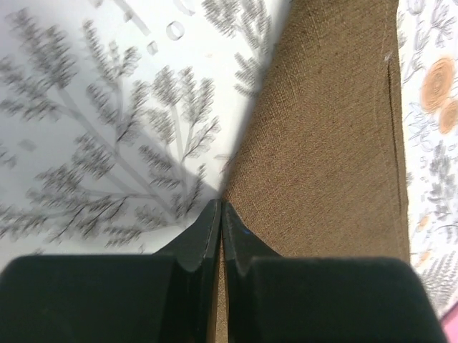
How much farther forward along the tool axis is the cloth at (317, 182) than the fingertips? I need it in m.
0.029 m.

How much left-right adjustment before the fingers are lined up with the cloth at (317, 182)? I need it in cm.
Right 6.1 cm.

